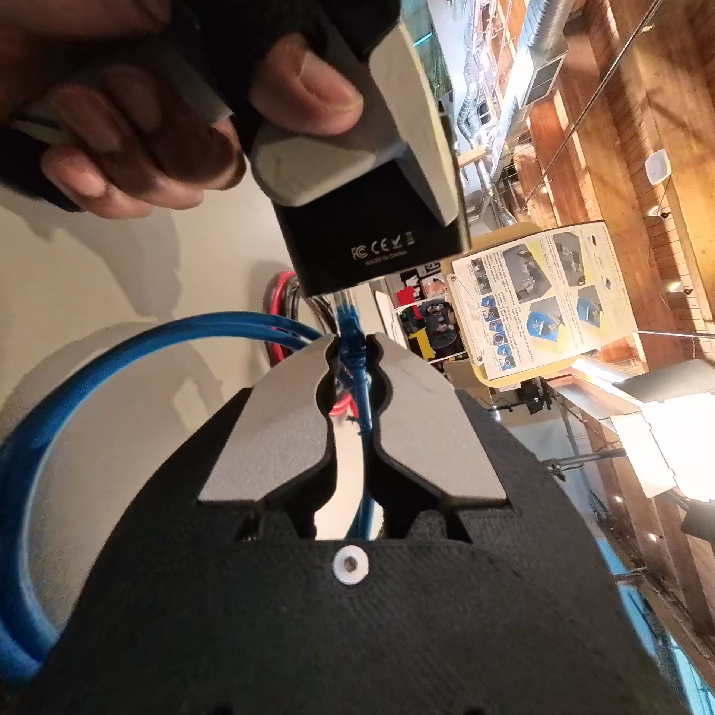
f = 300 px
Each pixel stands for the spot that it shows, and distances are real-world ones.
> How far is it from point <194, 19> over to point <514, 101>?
5.555 m
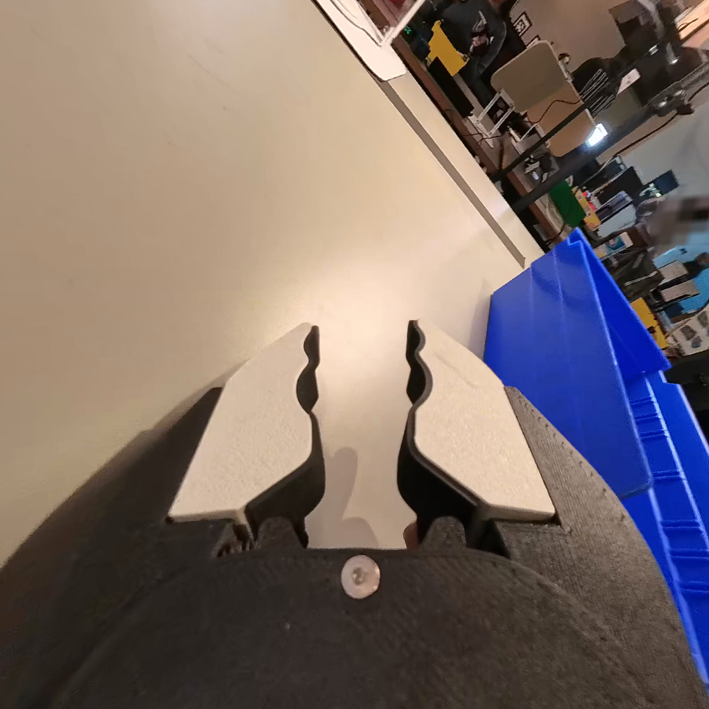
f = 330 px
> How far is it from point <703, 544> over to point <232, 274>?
0.397 m
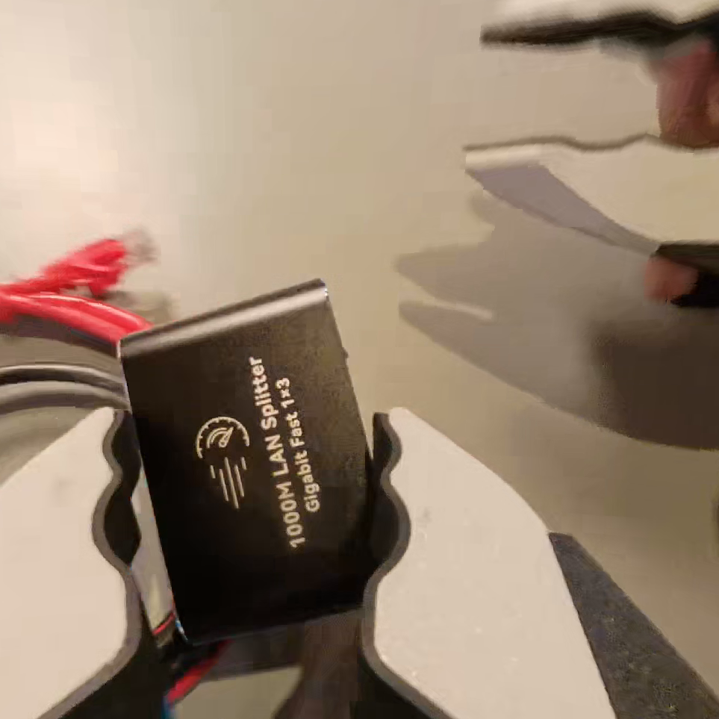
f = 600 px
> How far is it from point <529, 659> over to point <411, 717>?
0.017 m
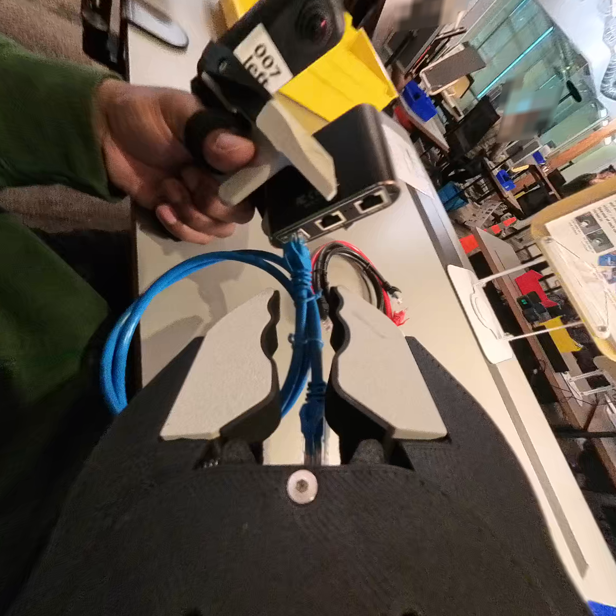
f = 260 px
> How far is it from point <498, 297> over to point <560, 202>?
1.297 m
